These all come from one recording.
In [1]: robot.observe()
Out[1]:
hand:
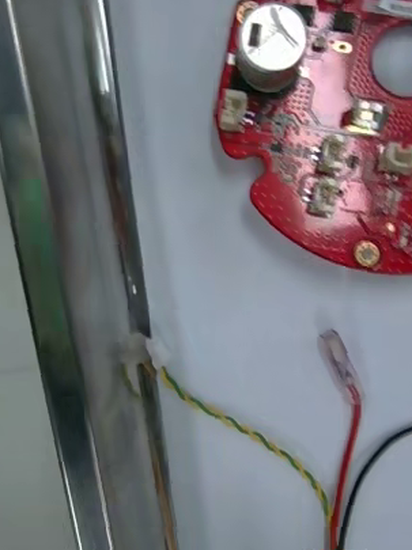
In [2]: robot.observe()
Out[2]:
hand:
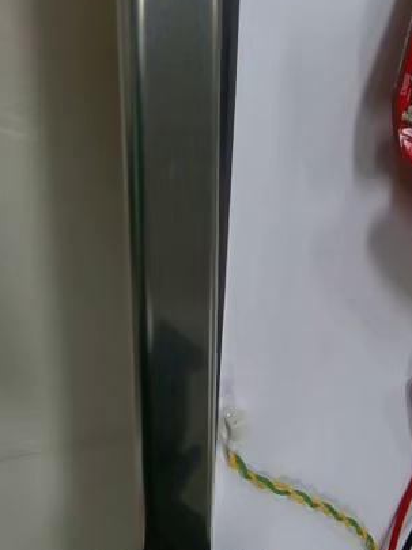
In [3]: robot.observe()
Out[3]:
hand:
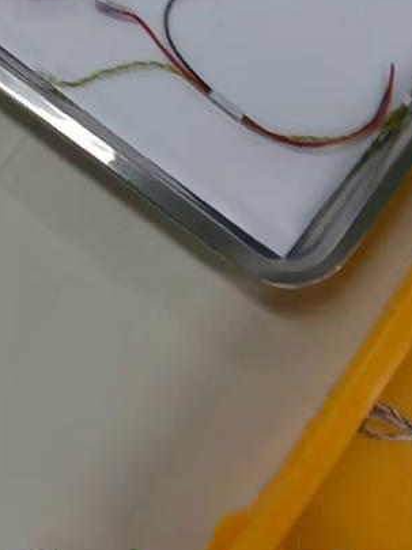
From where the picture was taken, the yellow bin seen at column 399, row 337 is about 24 cm away.
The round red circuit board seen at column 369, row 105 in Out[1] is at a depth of 14 cm.
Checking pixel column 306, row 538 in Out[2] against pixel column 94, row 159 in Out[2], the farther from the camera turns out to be pixel column 306, row 538 in Out[2].
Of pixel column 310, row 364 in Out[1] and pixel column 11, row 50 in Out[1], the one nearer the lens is pixel column 11, row 50 in Out[1].
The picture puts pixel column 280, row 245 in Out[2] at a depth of 13 cm.
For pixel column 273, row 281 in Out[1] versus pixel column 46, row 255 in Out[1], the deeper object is pixel column 273, row 281 in Out[1].
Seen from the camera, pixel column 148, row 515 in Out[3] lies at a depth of 29 cm.
